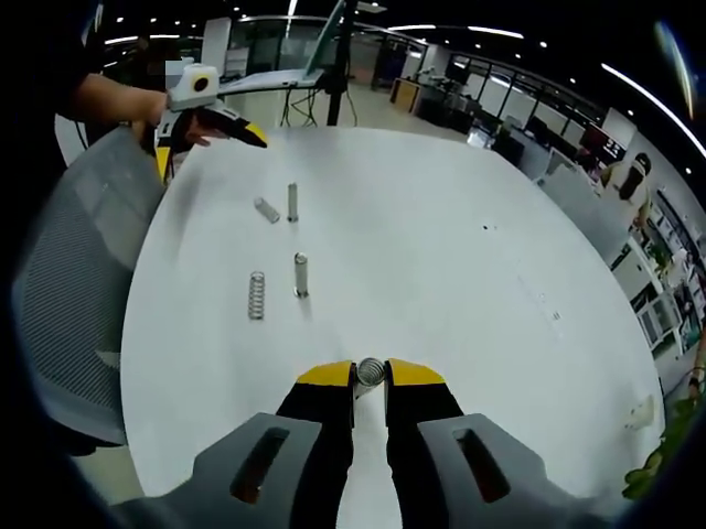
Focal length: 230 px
Say which is more distant from the camera: pixel (452, 87) or pixel (461, 154). -> pixel (452, 87)
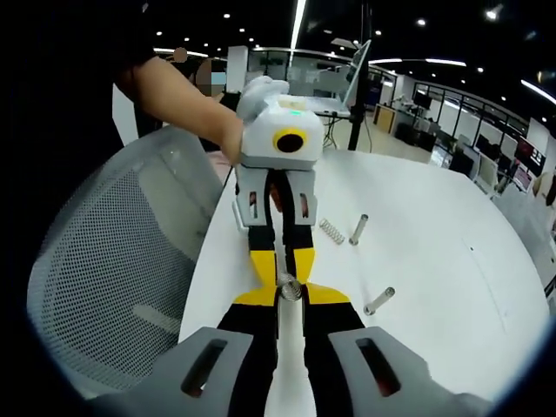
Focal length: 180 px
Say which is more distant from the camera: pixel (408, 177) or pixel (180, 107). -> pixel (408, 177)
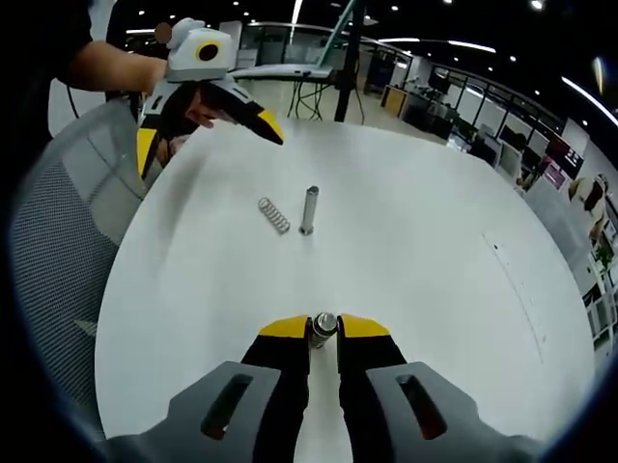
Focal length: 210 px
Say which is more distant from the camera: pixel (345, 143) or pixel (306, 257). -> pixel (345, 143)
